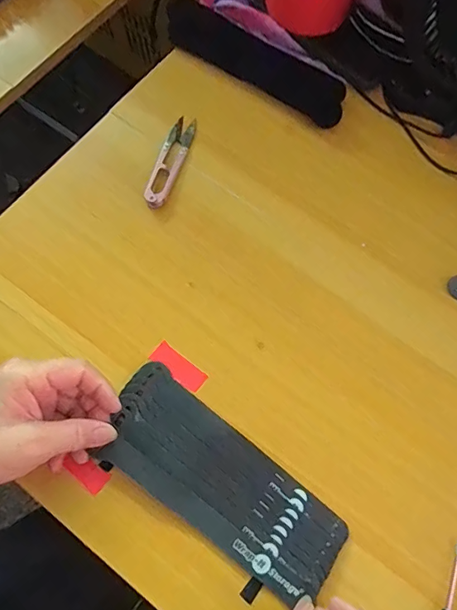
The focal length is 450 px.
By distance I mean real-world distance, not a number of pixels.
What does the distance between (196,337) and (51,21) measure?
21.60 inches

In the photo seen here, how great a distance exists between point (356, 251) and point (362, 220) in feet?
0.102

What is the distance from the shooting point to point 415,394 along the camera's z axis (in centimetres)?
35.5

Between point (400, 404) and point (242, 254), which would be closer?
point (400, 404)

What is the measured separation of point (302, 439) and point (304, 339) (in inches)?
3.19

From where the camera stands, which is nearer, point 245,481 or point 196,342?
point 245,481

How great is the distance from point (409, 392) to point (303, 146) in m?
0.250

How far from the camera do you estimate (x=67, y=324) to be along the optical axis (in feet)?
1.278

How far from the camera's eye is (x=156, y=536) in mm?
324

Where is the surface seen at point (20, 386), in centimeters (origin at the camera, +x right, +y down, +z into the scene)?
(-13.2, 5.3, 29.0)

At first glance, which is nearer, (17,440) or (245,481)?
(17,440)

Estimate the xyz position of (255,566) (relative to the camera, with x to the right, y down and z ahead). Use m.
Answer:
(0.019, 0.185, 0.308)

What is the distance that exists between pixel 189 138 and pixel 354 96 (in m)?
0.169

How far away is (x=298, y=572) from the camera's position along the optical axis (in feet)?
1.005

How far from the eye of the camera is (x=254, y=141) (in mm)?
437

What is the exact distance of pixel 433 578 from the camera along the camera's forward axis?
0.307 metres

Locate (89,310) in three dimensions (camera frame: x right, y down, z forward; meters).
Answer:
(-0.120, 0.005, 0.393)

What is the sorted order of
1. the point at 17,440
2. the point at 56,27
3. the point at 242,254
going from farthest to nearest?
the point at 56,27, the point at 242,254, the point at 17,440

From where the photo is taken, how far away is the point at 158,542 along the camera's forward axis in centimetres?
32.4

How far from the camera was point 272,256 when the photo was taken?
0.397m

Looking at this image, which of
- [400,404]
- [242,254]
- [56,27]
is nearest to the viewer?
[400,404]

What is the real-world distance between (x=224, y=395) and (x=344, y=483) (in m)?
0.115

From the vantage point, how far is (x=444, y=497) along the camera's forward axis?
13.05 inches
